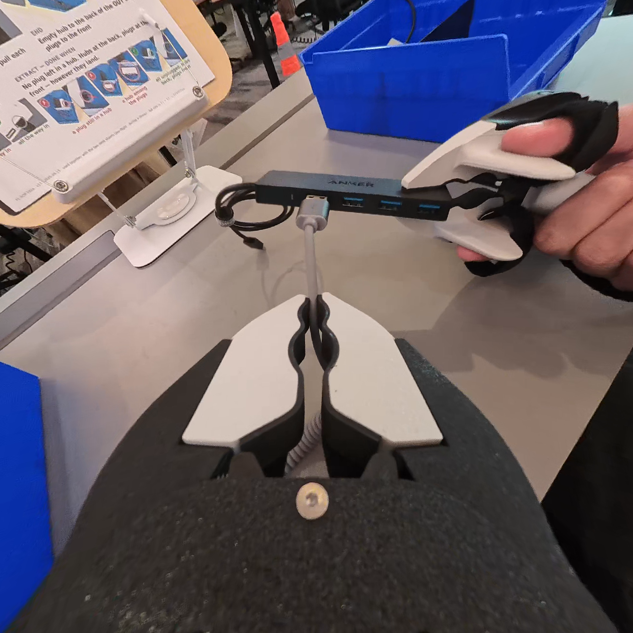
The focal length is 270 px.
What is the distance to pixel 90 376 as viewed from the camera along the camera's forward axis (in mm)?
313

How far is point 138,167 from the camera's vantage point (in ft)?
4.390

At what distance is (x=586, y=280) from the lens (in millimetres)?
179

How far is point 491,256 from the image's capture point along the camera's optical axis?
0.147 metres

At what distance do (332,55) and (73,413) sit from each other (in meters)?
0.525

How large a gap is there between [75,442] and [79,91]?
0.372 meters

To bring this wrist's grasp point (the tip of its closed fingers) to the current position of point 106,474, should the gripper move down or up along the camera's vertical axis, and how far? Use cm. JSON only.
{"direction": "down", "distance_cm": 4.3}

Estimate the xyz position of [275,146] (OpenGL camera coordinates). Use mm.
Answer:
(-74, 309, -484)

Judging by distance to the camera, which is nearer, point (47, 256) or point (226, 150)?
point (226, 150)

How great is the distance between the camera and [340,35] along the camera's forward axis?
1.309ft

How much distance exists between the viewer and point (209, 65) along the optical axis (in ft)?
1.119

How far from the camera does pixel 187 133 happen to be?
0.376 m

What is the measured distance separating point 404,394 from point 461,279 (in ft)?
0.640

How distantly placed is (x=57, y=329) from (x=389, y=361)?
503 millimetres

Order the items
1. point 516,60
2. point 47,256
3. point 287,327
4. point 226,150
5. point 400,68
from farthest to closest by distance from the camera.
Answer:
point 47,256 → point 226,150 → point 516,60 → point 400,68 → point 287,327

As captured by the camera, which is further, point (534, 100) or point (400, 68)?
point (400, 68)

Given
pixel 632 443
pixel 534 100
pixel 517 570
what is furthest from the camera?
pixel 632 443

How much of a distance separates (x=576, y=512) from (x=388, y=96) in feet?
1.628

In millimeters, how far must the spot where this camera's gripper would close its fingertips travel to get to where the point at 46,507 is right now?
311

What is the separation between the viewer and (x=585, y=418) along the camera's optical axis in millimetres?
159

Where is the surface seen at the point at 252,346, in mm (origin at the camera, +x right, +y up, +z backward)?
(-22, -10, -92)

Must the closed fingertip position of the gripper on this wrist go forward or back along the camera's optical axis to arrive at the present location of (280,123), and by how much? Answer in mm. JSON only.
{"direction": "forward", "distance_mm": 403}

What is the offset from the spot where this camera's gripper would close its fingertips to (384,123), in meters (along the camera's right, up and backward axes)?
(0.096, 0.260, -0.228)

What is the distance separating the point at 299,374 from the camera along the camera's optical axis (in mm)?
81

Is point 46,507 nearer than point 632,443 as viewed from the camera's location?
Yes

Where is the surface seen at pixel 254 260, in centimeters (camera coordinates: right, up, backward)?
(-7.8, 7.0, -33.3)

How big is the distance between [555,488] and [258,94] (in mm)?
3843
